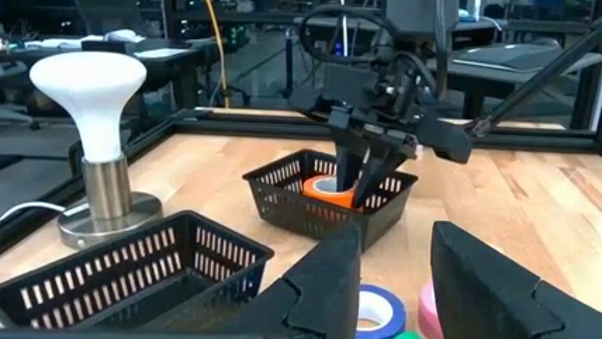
Depth aside, aligning with the black basket at column 165, row 279 needs a move of 17.0 cm to the left and 17.0 cm down.
Straight-line range from the fingertips to the orange roll at column 321, row 184: 38.1 cm.
The left/right gap between the gripper fingers and the white lamp at column 89, row 80 measures 24.1 cm to the left.
The approach depth from the fingertips to the blue roll at column 383, row 311 is about 18.9 cm.
